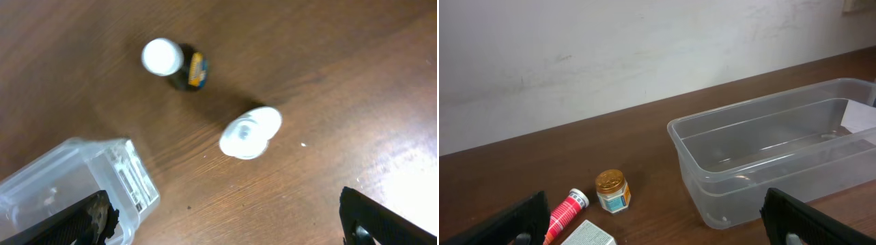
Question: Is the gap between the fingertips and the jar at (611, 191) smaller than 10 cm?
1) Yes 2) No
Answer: 2

